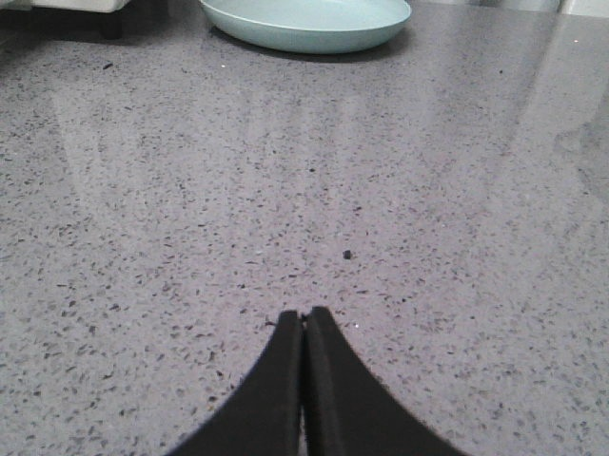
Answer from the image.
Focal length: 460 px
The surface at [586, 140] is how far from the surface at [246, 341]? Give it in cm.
26.9 cm
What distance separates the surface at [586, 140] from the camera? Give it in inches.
12.1 in
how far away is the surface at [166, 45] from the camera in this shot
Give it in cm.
38.2 cm
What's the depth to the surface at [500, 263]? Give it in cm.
20.2 cm
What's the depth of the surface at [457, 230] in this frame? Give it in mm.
218 mm
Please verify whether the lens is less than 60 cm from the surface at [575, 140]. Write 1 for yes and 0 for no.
1
